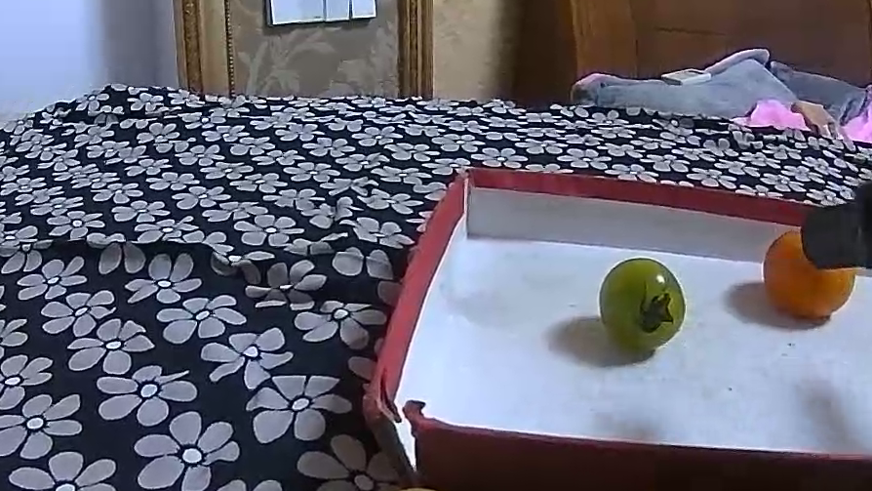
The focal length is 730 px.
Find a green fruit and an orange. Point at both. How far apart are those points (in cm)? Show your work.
Green fruit: at (640, 296), depth ≈ 25.0 cm
Orange: at (809, 291), depth ≈ 27.1 cm
Offset in the image plane ≈ 9.0 cm
Depth offset = 27.1 − 25.0 = 2.1 cm
Distance = √(offset in the image plane² + depth offset²) = √(9.0² + 2.1²) = 9.2 cm
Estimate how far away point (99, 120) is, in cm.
61.4
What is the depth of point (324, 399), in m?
0.237
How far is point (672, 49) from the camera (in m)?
1.310
